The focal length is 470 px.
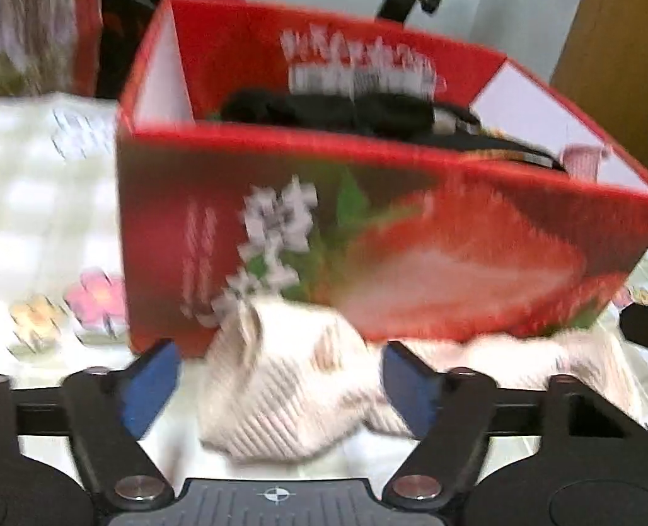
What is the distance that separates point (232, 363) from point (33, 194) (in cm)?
20.7

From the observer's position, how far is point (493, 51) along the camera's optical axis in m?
0.373

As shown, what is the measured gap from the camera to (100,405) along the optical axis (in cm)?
8.1

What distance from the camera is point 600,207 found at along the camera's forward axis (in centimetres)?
20.8

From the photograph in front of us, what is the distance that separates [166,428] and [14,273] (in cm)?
13.4

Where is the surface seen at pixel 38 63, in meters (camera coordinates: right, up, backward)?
(-0.471, 0.332, -0.628)

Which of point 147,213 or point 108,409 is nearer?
point 108,409

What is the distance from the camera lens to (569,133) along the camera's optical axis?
0.308 metres

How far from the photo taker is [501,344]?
24.3 cm

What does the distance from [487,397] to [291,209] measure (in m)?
0.106

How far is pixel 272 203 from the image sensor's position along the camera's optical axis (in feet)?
0.554

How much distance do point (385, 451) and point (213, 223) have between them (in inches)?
5.42

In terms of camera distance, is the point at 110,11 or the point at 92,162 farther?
the point at 110,11

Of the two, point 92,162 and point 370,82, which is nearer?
point 92,162

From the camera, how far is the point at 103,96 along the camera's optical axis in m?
0.976

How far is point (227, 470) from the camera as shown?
19.2 cm

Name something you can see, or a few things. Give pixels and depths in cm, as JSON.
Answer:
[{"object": "red strawberry-print box", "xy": [387, 252], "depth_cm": 19.8}, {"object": "pale pink knitted cloth", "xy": [306, 397], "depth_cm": 19.4}]

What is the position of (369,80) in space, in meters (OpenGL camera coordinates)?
(0.039, 0.150, -0.369)
